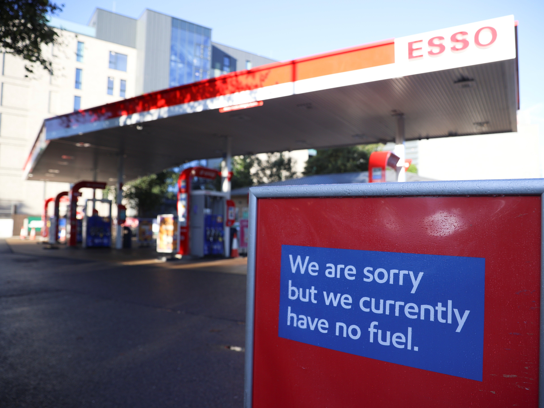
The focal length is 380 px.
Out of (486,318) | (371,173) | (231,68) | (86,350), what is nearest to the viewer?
(486,318)

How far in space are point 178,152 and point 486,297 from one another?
19920mm

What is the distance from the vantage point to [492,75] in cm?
848

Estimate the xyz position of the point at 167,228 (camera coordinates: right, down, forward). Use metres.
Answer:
(-4.01, 0.92, 14.72)

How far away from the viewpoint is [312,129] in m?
14.3

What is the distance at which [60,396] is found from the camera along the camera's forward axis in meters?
3.24

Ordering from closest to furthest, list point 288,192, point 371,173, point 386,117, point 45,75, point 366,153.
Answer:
1. point 288,192
2. point 371,173
3. point 386,117
4. point 366,153
5. point 45,75

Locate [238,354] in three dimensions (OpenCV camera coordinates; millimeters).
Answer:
(-366, 1655, 4215)

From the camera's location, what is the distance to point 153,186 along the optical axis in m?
31.2

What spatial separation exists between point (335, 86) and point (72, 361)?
25.6 ft

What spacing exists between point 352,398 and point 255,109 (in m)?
11.2

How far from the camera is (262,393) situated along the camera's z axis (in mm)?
1299

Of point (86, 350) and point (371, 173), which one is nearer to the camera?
point (86, 350)

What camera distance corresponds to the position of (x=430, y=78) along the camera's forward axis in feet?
28.9

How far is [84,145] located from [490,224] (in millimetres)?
19432

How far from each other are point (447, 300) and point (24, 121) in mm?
46163

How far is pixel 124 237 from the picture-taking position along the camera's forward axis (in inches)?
817

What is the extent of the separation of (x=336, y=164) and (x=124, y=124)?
20756 millimetres

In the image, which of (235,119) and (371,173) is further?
(235,119)

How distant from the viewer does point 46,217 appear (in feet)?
86.1

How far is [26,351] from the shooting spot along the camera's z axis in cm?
429

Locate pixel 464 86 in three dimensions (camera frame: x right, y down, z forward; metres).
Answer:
(4.64, -2.82, 9.25)

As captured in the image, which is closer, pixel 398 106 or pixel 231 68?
pixel 398 106
